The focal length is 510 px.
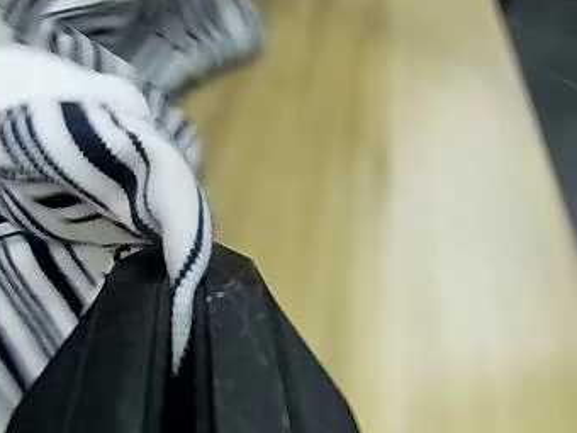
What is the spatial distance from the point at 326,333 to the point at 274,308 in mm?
114

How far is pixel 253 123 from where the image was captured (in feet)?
0.787

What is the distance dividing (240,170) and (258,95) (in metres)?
0.059

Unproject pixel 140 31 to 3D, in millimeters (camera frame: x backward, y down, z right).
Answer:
(-229, -85, -68)

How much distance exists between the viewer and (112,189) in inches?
3.29

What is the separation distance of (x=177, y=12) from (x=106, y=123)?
0.185m

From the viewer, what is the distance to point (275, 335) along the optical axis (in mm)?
66

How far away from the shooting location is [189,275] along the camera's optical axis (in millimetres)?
71

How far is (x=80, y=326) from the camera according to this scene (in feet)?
0.210

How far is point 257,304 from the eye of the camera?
0.226 ft

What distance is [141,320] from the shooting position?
64mm

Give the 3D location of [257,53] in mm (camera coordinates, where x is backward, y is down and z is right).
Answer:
(-282, -88, -18)

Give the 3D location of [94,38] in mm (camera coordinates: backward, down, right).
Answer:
(-199, -72, -78)

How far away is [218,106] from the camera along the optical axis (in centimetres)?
23.7

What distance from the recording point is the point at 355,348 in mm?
181
